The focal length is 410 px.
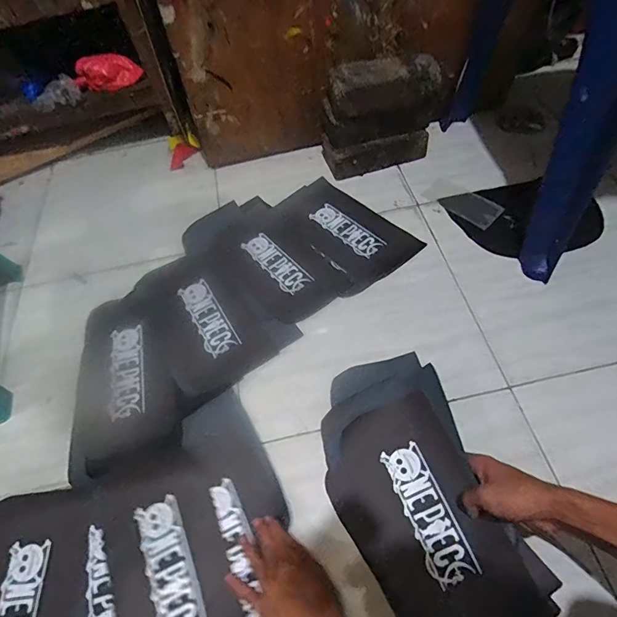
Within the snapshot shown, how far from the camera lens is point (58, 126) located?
35.10 inches

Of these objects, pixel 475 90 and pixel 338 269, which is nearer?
pixel 338 269

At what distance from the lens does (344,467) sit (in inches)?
22.04

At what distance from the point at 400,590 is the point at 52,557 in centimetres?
44.3

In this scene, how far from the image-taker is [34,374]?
26.79 inches

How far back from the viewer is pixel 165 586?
19.86 inches

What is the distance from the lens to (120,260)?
0.79 meters

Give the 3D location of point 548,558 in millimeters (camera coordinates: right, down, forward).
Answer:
(282, 293, 481)

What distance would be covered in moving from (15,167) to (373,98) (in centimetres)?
80.1

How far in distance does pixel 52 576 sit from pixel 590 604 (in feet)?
2.09

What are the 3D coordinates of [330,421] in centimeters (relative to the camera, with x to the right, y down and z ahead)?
(3.2, 16.4, 59.4)

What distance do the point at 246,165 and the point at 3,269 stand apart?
0.52m

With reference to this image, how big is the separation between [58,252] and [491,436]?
841 millimetres

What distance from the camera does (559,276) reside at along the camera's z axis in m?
0.69

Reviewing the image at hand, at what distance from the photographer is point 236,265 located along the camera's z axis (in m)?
0.77

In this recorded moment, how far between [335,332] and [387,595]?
0.35 meters

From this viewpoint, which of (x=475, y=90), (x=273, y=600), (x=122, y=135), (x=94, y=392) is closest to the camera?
(x=273, y=600)

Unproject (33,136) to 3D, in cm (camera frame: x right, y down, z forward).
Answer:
(-60.1, -37.6, 89.5)

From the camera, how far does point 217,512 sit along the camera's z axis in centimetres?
54.4

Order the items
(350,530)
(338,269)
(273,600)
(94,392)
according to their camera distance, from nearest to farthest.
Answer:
(273,600) → (350,530) → (94,392) → (338,269)

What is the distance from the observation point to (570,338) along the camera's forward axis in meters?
0.64

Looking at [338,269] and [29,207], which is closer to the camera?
[338,269]

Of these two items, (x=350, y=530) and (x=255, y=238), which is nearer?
(x=350, y=530)
